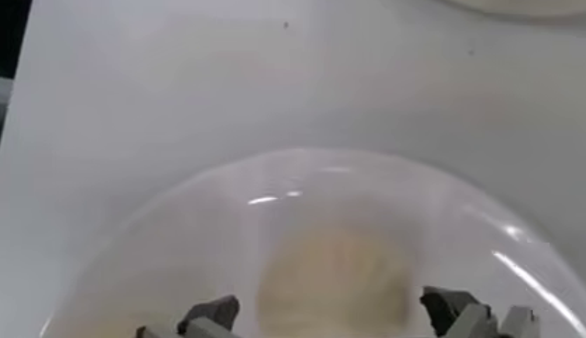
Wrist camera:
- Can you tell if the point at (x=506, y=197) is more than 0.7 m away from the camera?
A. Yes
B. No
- B. No
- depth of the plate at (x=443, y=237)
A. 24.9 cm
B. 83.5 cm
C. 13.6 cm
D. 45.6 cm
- A. 24.9 cm
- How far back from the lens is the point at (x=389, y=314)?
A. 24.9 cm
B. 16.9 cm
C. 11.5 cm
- A. 24.9 cm
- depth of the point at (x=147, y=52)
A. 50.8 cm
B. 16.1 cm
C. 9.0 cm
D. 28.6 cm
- D. 28.6 cm
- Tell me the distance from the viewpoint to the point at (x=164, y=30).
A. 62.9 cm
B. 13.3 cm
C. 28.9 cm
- C. 28.9 cm
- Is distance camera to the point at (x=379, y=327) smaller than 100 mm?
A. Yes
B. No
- B. No
